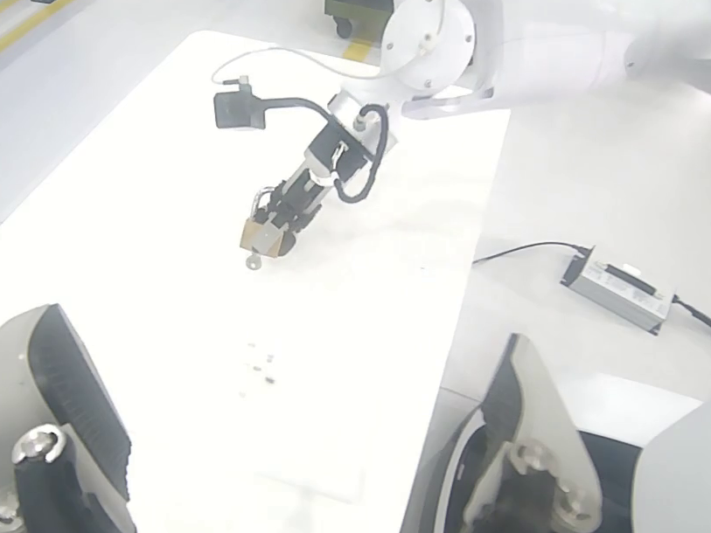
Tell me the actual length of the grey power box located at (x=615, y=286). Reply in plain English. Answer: Around 28.1 cm long.
